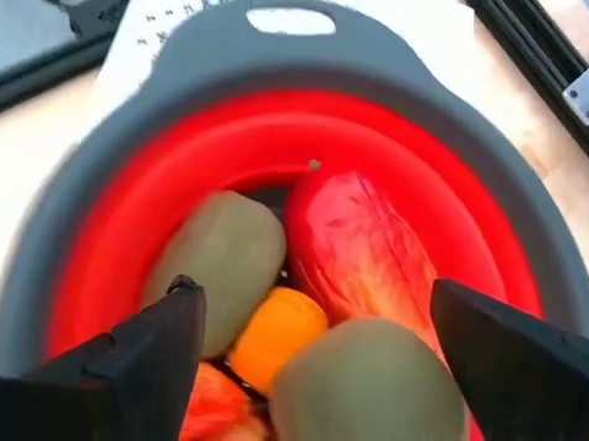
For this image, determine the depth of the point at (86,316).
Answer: about 12.4cm
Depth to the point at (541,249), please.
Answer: about 16.2cm
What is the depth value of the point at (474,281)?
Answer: about 17.9cm
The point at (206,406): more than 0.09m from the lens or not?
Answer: yep
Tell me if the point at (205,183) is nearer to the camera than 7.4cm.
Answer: nope
